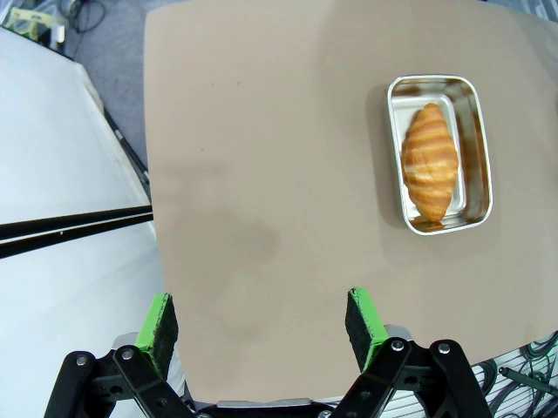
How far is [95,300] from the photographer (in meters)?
0.806

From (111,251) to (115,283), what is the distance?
123 millimetres

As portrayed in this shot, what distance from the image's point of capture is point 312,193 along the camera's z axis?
0.397 meters

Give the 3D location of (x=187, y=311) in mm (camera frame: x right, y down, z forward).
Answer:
(-127, 138, 418)

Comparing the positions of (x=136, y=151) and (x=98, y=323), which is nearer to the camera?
(x=98, y=323)

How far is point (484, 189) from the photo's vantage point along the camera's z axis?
345 mm

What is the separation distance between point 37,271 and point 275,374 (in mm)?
659

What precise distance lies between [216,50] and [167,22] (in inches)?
3.73

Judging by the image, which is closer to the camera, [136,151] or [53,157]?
[53,157]

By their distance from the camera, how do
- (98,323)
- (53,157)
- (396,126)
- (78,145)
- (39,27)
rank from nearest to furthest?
1. (396,126)
2. (98,323)
3. (53,157)
4. (78,145)
5. (39,27)

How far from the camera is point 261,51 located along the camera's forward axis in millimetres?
379

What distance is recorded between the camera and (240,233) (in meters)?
0.404

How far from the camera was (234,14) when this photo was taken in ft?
1.225

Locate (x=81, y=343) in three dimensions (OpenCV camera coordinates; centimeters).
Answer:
(-52.1, 34.4, 67.2)

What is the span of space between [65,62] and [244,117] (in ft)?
4.486

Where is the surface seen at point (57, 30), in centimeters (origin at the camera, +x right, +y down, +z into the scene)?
(-109.8, -91.1, 109.4)

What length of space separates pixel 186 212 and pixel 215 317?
151mm

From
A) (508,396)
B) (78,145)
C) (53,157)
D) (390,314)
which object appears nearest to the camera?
(390,314)

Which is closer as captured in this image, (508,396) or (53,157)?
(508,396)

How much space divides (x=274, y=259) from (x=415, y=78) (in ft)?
0.955

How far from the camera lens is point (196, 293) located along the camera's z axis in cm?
41.4

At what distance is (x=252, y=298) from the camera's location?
413 millimetres

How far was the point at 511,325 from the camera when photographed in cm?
40.6
